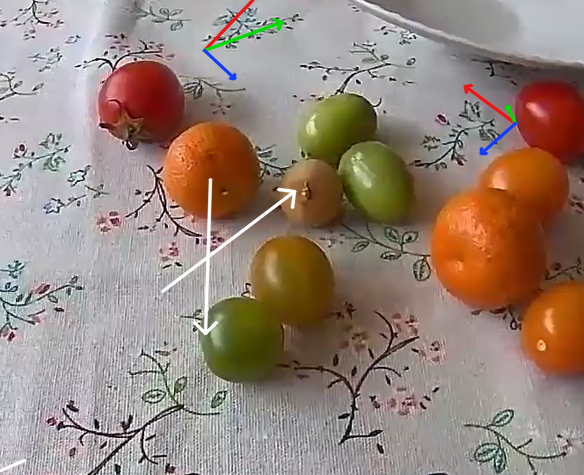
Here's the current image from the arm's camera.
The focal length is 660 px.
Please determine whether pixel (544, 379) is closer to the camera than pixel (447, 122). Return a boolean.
true
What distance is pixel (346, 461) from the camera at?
around 19cm
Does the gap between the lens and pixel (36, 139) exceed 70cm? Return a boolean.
false
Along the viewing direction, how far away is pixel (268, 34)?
around 35cm
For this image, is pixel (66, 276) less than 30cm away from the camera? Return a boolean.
true
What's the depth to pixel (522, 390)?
around 21cm
